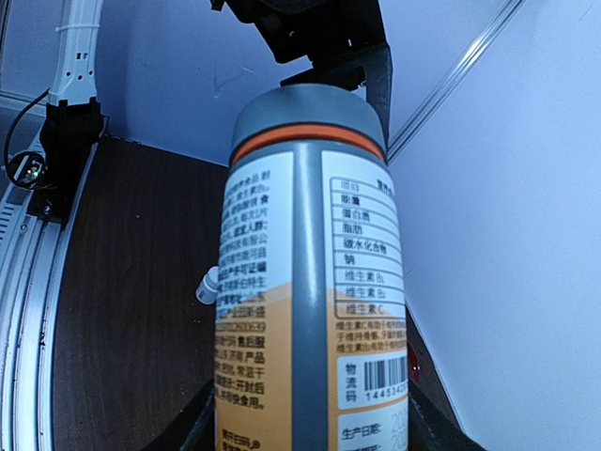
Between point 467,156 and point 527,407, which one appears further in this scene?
point 467,156

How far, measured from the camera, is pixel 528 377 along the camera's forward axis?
48.0 centimetres

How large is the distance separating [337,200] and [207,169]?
2.096ft

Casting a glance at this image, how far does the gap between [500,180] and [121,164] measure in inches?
31.18

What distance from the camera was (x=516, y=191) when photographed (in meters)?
0.59

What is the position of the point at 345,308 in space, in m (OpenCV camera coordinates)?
(0.008, 0.017, 0.063)

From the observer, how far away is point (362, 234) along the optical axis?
7.0 cm

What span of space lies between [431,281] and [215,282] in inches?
20.99

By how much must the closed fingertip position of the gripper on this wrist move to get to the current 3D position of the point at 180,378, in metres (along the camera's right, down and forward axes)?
(-0.156, 0.138, 0.252)

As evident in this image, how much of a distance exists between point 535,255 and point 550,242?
41mm

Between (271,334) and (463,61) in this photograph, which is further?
(463,61)

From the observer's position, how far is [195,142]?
70.4cm

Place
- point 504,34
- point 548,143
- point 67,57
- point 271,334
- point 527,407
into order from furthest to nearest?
point 504,34
point 548,143
point 527,407
point 67,57
point 271,334

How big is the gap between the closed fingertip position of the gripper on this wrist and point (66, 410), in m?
0.33

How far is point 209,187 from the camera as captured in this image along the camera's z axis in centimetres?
62.7

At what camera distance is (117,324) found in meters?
0.34

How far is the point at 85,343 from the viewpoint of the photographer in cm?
29.8

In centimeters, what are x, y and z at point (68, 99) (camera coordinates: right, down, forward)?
(-31.0, -16.2, 31.5)

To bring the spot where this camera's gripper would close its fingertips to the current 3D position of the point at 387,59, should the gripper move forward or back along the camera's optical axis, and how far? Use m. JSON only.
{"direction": "forward", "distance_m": 0.061}

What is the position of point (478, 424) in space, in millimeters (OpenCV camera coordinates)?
(378, 438, 527)

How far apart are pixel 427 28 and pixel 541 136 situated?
0.37 meters

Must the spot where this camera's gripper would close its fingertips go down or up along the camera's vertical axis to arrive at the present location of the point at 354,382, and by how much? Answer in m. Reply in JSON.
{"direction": "up", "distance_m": 0.022}

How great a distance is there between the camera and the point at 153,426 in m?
0.28

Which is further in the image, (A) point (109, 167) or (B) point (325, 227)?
(A) point (109, 167)

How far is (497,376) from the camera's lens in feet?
1.75

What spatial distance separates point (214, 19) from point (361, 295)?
628 mm

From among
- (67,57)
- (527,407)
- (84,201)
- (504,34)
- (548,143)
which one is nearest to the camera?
(67,57)
